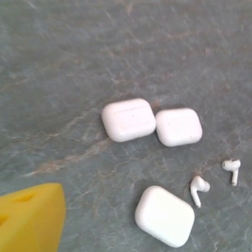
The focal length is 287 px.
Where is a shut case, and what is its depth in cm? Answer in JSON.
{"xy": [163, 215], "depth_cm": 27.7}
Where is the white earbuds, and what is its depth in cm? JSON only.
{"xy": [197, 184], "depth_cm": 31.9}
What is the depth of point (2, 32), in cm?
32.2
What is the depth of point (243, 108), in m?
0.43
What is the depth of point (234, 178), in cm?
35.1
